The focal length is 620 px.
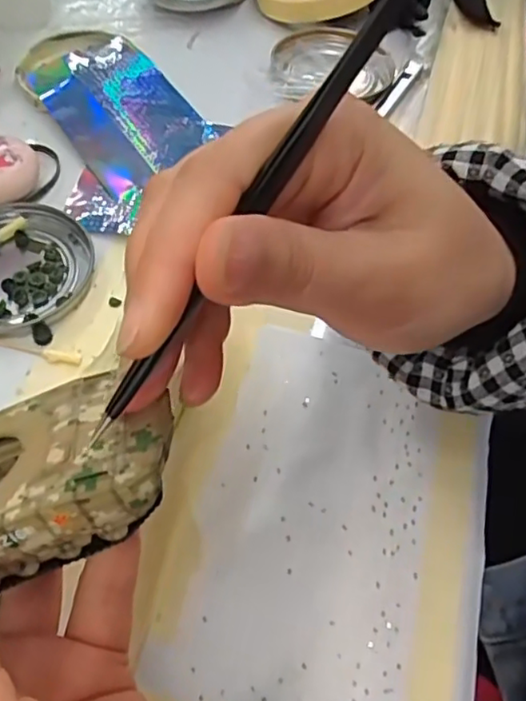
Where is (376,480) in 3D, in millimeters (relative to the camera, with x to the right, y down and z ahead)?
(45, 52, 259)

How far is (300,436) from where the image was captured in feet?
0.869

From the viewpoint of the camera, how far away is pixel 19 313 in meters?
0.287

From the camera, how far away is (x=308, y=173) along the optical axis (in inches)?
5.87

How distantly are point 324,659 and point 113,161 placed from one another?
0.266 metres

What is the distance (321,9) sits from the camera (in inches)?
16.41

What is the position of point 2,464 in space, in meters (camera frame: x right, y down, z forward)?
(-0.075, 0.033, 0.175)

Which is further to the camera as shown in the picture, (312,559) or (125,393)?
(312,559)

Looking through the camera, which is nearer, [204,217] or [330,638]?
[204,217]

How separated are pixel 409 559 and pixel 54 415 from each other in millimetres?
148

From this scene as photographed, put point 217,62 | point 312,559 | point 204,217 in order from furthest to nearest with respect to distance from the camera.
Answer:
point 217,62
point 312,559
point 204,217

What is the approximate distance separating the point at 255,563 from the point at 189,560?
25 millimetres

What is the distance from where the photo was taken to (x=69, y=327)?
0.285 meters

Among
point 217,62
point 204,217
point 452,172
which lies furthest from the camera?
point 217,62

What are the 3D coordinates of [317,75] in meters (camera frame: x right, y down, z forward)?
(0.035, -0.175, 0.391)

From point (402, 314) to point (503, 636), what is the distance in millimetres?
323

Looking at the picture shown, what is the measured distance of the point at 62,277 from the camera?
301 millimetres

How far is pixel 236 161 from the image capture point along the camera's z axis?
0.135 meters

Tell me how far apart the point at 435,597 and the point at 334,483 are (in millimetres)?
54

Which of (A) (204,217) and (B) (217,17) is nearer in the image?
(A) (204,217)

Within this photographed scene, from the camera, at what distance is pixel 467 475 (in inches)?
10.41

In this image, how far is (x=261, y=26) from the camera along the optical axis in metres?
0.437

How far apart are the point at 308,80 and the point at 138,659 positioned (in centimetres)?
33.1
